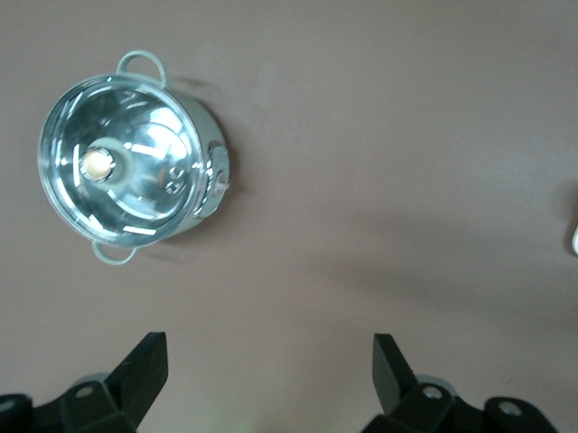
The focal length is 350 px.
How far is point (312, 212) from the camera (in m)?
0.61
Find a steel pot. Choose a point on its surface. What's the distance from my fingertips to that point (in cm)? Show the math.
Where the fingertips would meet: at (269, 352), depth ≈ 16.4 cm
Steel pot: at (127, 176), depth ≈ 45.5 cm
Ahead = object depth - fingertip depth = 45.5 - 16.4 = 29.1 cm
Right of the fingertips ≈ -20.4 cm
Down from the fingertips ≈ -12.0 cm
Distance = √(ahead² + right² + down²) = √(29.1² + (-20.4)² + (-12.0)²) = 37.5 cm
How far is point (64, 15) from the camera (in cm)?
59.1
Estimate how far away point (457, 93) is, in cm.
55.7
